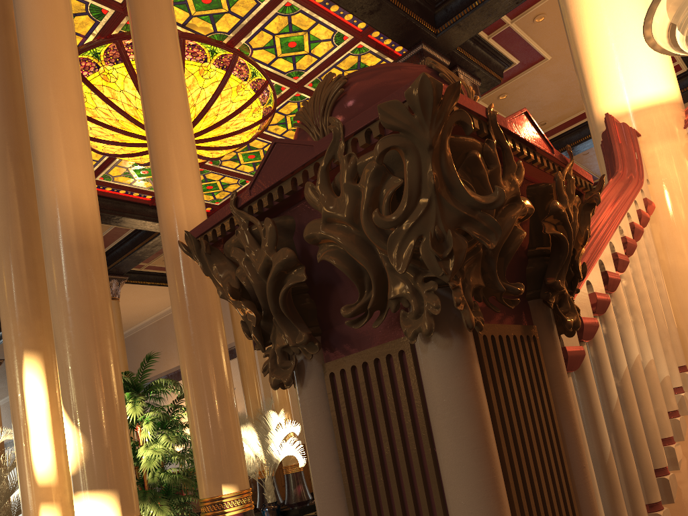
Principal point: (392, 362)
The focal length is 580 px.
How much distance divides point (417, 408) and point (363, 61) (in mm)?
8463

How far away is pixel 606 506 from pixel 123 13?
734 cm

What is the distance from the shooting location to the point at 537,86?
9621 mm

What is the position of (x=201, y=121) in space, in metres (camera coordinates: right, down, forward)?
(-2.56, -3.20, 7.78)

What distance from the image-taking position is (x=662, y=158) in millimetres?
2180

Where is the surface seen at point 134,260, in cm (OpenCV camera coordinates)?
(-558, -220, 1265)

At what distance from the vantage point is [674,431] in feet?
5.92

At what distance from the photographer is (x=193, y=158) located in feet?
14.6

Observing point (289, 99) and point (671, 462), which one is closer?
point (671, 462)

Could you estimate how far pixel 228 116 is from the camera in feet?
26.0

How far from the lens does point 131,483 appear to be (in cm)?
354

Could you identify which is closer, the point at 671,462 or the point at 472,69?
the point at 671,462

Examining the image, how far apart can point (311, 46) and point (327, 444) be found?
7.99 metres

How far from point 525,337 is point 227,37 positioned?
303 inches

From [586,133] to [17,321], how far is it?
10479 mm

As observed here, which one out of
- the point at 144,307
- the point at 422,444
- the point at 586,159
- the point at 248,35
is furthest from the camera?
the point at 144,307

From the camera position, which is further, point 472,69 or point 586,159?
point 586,159

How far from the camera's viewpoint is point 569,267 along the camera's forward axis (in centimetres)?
89

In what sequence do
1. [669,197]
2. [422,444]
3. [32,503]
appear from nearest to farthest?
[422,444]
[669,197]
[32,503]

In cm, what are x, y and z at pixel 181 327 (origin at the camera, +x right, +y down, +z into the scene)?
(-149, -25, 418)

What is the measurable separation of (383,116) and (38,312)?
432 centimetres

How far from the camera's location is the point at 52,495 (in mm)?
3933

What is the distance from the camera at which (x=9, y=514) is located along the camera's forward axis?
750cm
